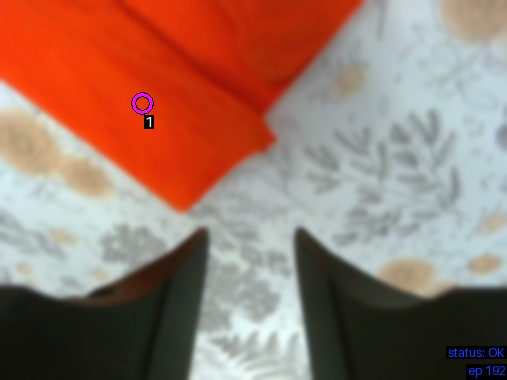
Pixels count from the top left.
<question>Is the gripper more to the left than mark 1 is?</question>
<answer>no</answer>
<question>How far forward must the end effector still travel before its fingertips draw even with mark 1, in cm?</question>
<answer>6.7</answer>
